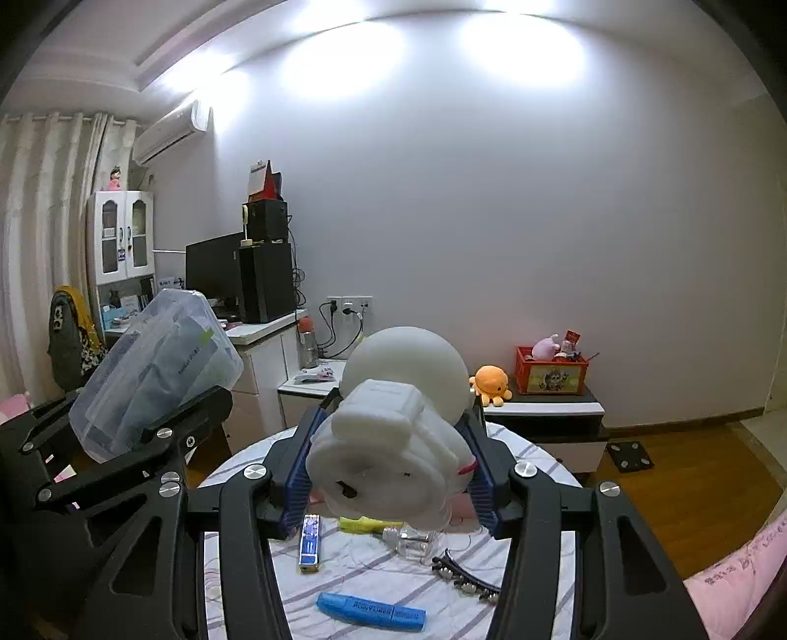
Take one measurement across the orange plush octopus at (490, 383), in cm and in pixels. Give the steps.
Actual size ≈ 18.6 cm
Edge pixels: (480, 366), (503, 405)
Apparent size = sqrt((503 - 480)^2 + (405 - 366)^2) = 45 px
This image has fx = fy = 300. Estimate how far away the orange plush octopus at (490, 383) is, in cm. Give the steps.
Depth = focal length * actual size / apparent size = 300 * 18.6 / 45 = 124.0 cm
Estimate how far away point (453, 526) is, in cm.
30.3
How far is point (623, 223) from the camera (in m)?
1.089
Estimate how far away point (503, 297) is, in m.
1.349
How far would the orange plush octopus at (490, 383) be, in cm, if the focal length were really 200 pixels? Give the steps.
Depth = focal length * actual size / apparent size = 200 * 18.6 / 45 = 82.7 cm
